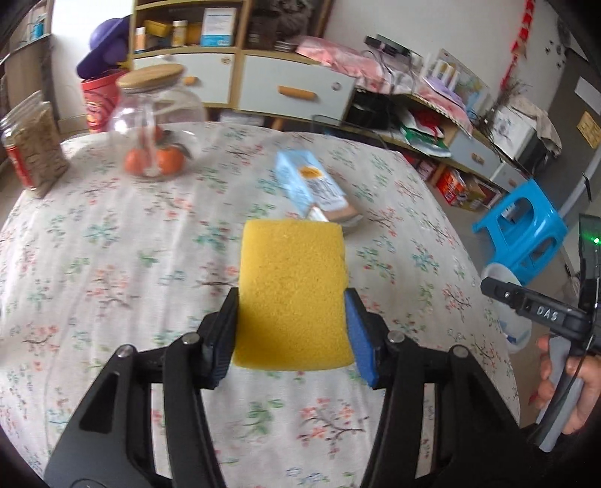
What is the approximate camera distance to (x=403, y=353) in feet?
0.214

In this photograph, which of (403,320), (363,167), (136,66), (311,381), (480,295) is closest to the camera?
(311,381)

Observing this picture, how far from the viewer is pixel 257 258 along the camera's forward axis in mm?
116

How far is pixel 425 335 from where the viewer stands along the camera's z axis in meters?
0.198

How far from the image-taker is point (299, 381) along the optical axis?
15.4cm

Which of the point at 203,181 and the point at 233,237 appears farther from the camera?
the point at 203,181

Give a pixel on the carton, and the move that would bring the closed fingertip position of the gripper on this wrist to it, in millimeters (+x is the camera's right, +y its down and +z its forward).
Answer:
(314, 188), offset (24, -86, 115)

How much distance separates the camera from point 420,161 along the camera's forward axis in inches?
40.72

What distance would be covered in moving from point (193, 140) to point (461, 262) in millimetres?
413

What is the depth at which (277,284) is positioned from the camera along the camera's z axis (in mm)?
110

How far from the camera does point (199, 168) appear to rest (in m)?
0.268

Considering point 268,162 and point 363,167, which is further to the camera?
point 363,167

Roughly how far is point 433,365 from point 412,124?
1.020m

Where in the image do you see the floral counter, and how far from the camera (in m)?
[113,240], 0.182 m

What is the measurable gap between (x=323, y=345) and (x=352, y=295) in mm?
28

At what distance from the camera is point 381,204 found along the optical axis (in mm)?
313

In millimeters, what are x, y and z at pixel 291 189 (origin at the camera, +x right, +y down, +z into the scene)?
(0, -52, 258)

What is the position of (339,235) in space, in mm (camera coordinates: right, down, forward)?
(27, 0, 130)

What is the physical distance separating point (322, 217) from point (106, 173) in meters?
0.289
